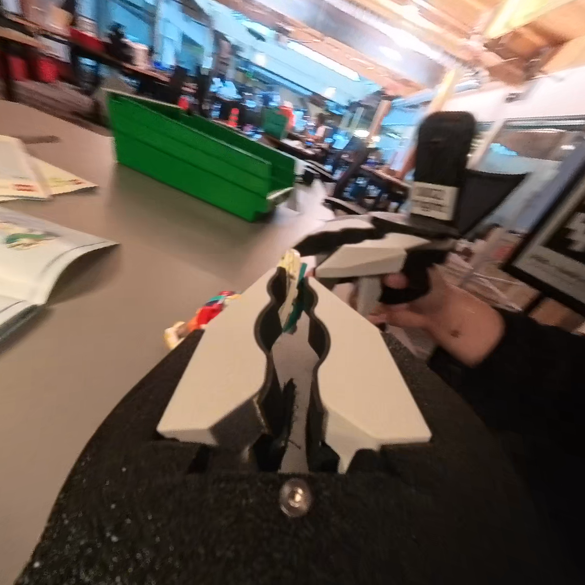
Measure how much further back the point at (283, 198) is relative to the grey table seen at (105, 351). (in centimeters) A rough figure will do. roughly 39 cm
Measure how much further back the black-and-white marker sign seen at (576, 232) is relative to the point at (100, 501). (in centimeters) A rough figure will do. roughly 61 cm
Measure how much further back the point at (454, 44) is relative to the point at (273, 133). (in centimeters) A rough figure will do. roughly 69 cm
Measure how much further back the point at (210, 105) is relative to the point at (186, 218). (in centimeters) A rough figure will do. roughly 448 cm
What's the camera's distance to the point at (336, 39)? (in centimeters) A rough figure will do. roughly 499 cm
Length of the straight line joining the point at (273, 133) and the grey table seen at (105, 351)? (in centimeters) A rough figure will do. roughly 418 cm
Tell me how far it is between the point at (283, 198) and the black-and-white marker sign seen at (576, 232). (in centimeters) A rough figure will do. roughly 69 cm
